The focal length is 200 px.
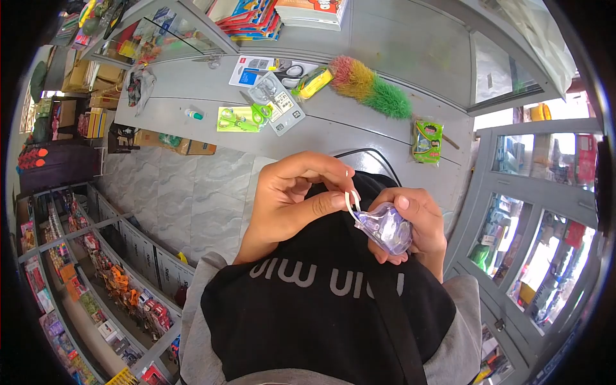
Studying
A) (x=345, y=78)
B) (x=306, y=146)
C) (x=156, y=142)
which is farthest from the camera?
(x=156, y=142)

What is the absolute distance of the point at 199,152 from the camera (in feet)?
3.903

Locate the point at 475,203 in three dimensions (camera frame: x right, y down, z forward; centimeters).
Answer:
(113.3, 11.2, 100.1)

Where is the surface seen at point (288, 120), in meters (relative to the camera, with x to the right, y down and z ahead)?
(-0.055, -0.174, 0.490)

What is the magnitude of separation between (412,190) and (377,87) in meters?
0.349

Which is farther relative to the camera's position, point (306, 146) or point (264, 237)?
point (306, 146)

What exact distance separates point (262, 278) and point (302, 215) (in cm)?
9.9

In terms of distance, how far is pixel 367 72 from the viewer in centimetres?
39.9

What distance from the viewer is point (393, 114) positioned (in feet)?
1.413

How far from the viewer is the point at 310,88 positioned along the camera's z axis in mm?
406

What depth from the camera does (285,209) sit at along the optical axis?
0.160 metres

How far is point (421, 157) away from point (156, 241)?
2377mm

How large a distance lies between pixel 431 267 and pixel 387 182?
0.269m

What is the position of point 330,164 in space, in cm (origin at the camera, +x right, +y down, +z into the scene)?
(1.4, -1.6, 13.9)

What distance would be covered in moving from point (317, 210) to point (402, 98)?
41.5 centimetres

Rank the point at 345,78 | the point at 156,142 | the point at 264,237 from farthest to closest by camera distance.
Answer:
the point at 156,142, the point at 345,78, the point at 264,237

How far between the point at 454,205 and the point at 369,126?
0.349 m

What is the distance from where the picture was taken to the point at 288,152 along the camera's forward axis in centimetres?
52.1

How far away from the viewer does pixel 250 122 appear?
50.8 centimetres

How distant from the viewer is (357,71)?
0.397 m

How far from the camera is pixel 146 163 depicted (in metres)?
1.640

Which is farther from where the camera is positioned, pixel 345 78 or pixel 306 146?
pixel 306 146

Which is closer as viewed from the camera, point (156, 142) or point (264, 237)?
point (264, 237)
